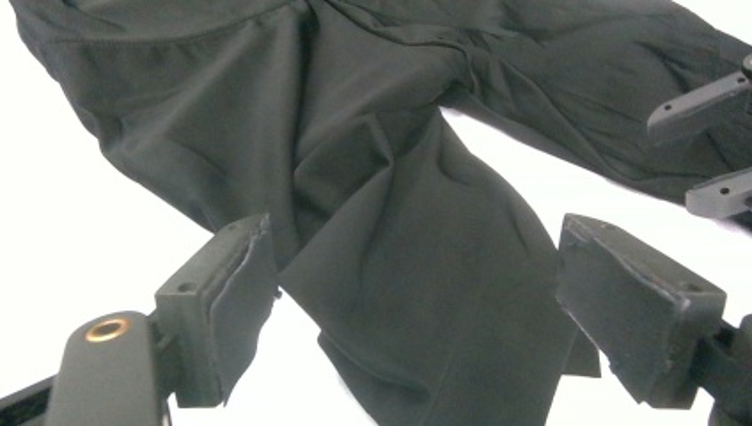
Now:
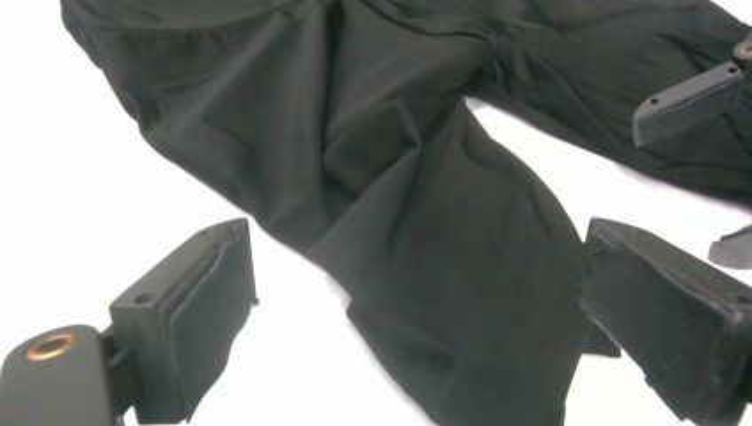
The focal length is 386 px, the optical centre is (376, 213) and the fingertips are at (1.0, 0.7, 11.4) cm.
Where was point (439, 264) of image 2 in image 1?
[414, 286]
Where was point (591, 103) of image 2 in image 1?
[569, 113]
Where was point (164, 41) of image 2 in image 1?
[127, 53]
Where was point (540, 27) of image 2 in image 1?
[517, 36]
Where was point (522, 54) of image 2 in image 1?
[499, 64]
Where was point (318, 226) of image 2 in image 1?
[288, 249]
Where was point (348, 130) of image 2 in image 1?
[319, 147]
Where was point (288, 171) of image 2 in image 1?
[256, 191]
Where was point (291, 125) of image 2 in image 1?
[261, 141]
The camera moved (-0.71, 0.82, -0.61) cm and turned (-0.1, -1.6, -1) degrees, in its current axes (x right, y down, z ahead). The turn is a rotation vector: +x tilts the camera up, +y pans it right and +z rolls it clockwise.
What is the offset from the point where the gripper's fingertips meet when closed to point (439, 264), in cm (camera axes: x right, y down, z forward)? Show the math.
In image 1: (414, 286)
Lens distortion: small
Without the rotation = (414, 286) rotated by (0.1, 1.6, 1) degrees = (424, 286)
Shift in y = 286 - 264 = 22 px
Pixels from centre = 286 - 213 = 73 px
Depth = (focal length · move down - pixels from centre · move ahead) / shift = (386 · 0.82 - 73 · (-0.61)) / 22 = (316.52 - (-44.53)) / 22 = 361.05 / 22 = 16.4 cm
Right of the camera = (x - centre x) · depth / focal length = (439 - 376) · 16.4 / 386 = 2.7 cm
Down from the camera = (y - centre y) · depth / focal length = (264 - 213) · 16.4 / 386 = 2.2 cm
Offset = (right, down, depth) - fingertips = (2.7, 2.2, 16.4) - (1.0, 0.7, 11.4) = (1.7, 1.5, 5.0) cm
Between the fingers? no
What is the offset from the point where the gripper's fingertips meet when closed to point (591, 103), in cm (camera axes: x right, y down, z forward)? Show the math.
In image 1: (569, 113)
Lens distortion: small
Without the rotation = (569, 113) rotated by (0.1, 1.6, 1) degrees = (585, 114)
Shift in y = 114 - 103 = 11 px
Pixels from centre = 114 - 213 = -99 px
Depth = (focal length · move down - pixels from centre · move ahead) / shift = (386 · 0.82 - (-99) · (-0.61)) / 11 = (316.52 - 60.39) / 11 = 256.13 / 11 = 23.3 cm
Right of the camera ≈ 13.1 cm
Down from the camera ≈ -6.7 cm
Offset = (right, down, depth) - fingertips = (13.1, -6.7, 23.3) - (1.0, 0.7, 11.4) = (12.1, -7.4, 11.9) cm
Between the fingers? no
